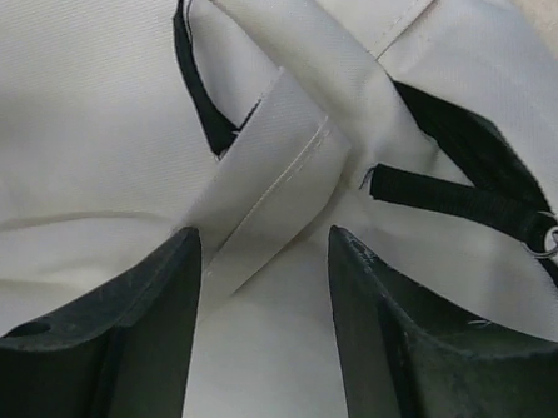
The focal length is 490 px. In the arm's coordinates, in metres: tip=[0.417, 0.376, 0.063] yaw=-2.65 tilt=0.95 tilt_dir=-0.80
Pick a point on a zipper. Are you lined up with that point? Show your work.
Zipper: at (506, 202)
Spot straight below the gripper: (277, 234)
Error right in the image ≈ 0.068 m
Error up in the image ≈ 0.011 m
Image right, in the arm's axes = (cos(yaw), sin(yaw)) = (cos(-2.65), sin(-2.65)) = (-0.882, -0.472)
Image up, in the arm's axes = (-sin(yaw), cos(yaw)) = (0.472, -0.882)
Move = error right × image right + error up × image up = 0.068 × (-0.882, -0.472) + 0.011 × (0.472, -0.882) = (-0.055, -0.042) m
Target = tip + move = (0.417, 0.376) + (-0.055, -0.042) = (0.362, 0.334) m
Length of the move = √((-0.055)² + (-0.042)²) = 0.069 m
Lined up (within 0.02 m)? 0.069 ≥ 0.02, so no
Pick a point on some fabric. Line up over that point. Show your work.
Fabric: at (30, 137)
Spot straight below the gripper: (277, 234)
Error right in the image ≈ -0.091 m
Error up in the image ≈ 0.034 m
Image right, in the arm's axes = (cos(yaw), sin(yaw)) = (cos(-2.65), sin(-2.65)) = (-0.882, -0.472)
Image up, in the arm's axes = (-sin(yaw), cos(yaw)) = (0.472, -0.882)
Move = error right × image right + error up × image up = -0.091 × (-0.882, -0.472) + 0.034 × (0.472, -0.882) = (0.096, 0.013) m
Target = tip + move = (0.417, 0.376) + (0.096, 0.013) = (0.513, 0.389) m
Length of the move = √(0.096² + 0.013²) = 0.097 m
Lined up before the move (within 0.02 m)? 0.097 ≥ 0.02, so no
